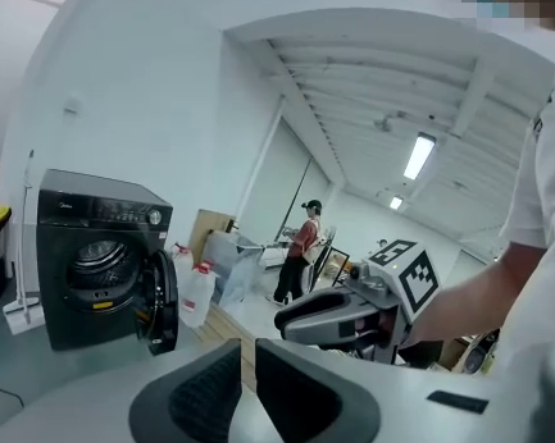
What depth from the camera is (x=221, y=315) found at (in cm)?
173.6

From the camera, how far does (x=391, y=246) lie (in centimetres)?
23.4

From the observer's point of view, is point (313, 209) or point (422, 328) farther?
point (313, 209)

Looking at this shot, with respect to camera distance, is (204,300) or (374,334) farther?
(204,300)

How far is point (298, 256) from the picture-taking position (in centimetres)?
281.1

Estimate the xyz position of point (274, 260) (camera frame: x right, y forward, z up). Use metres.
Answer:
(-0.045, 3.918, -0.801)

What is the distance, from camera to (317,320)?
0.622 feet

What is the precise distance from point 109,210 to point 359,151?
372.4 cm

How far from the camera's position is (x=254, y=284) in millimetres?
2864

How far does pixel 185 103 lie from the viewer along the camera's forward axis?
1.38 meters

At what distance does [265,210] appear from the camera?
10.641ft

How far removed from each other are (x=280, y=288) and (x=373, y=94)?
8.993ft

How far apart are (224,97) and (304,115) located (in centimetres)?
145.1

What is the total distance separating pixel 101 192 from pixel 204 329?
4.292 ft

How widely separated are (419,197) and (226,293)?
13.712ft

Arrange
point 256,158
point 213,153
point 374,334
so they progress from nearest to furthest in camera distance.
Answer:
point 374,334
point 213,153
point 256,158

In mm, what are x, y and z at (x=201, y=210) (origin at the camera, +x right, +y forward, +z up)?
(-796, 1959, 129)

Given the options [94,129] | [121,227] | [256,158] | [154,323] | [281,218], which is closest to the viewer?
[154,323]

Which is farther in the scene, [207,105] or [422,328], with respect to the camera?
[207,105]

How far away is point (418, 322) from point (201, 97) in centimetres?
194.2

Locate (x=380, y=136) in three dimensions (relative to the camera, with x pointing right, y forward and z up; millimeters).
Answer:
(1470, 2602, 1235)

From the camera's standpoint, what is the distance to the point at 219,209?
7.189 feet

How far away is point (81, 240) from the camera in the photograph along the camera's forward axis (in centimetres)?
53.1
